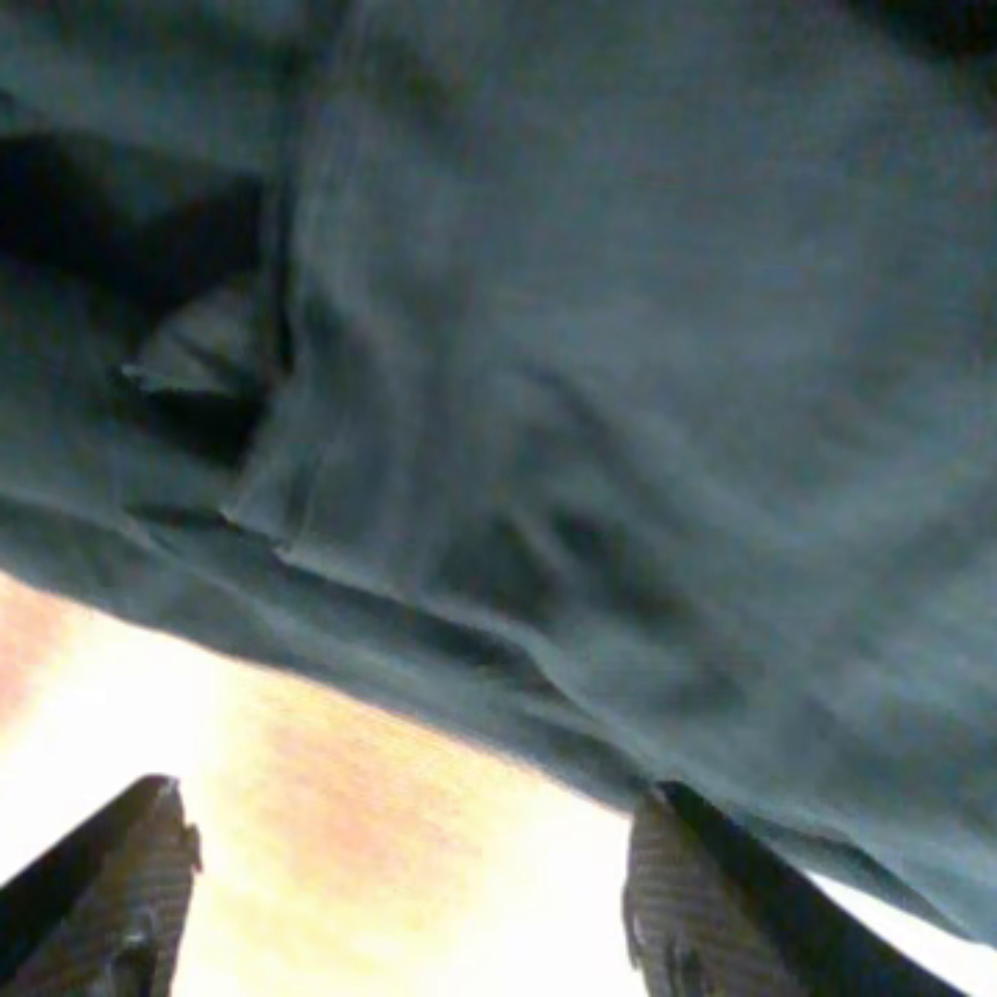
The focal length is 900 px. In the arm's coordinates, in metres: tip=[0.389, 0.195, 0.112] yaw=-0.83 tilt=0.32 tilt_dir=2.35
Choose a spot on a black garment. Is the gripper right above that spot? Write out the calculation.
Black garment: pixel (713, 455)
Going straight down, the gripper lands at: (560, 483)
Offset right in the image ~ 0.026 m
Offset up in the image ~ 0.011 m
Image right, in the arm's axes = (cos(yaw), sin(yaw)) = (cos(-0.83), sin(-0.83)) = (0.675, -0.738)
Image up, in the arm's axes = (-sin(yaw), cos(yaw)) = (0.738, 0.675)
Move = offset right * image right + offset up * image up = 0.026 * (0.675, -0.738) + 0.011 * (0.738, 0.675) = (0.026, -0.012) m
New position = tip + move = (0.389, 0.195) + (0.026, -0.012) = (0.415, 0.183) m
Length of the move = sqrt(0.026**2 + (-0.012)**2) = 0.029 m
Lined up (within 0.02 m)? 0.029 >= 0.02, so no
